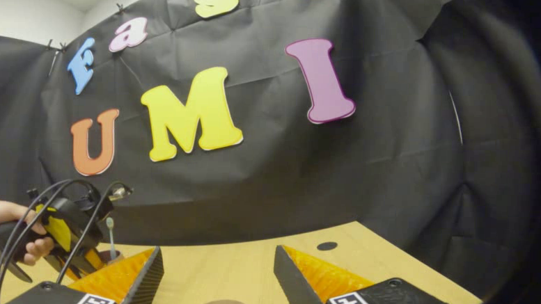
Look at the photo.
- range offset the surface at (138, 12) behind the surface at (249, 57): 13 centimetres
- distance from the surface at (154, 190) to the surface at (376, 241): 71 centimetres
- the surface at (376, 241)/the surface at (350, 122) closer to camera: the surface at (376, 241)
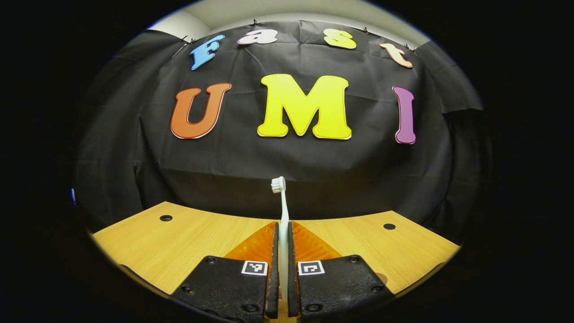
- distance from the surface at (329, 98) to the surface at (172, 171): 72 centimetres
